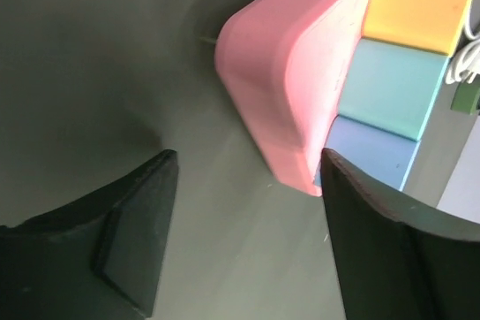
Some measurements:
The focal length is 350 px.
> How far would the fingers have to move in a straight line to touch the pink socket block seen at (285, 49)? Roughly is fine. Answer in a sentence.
Measured at the fingertips, my distance to the pink socket block is 5 cm.
